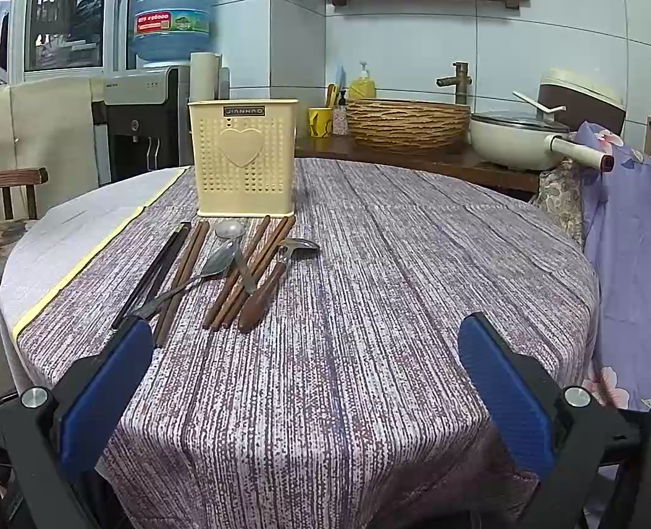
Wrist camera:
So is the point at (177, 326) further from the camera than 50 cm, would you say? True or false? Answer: false
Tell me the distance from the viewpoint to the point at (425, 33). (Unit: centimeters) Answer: 114.1 cm
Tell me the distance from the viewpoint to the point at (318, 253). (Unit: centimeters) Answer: 40.2 cm
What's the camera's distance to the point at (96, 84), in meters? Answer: 0.960 m
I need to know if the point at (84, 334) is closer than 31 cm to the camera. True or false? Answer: true
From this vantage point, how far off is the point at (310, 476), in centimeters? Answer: 17.7 cm
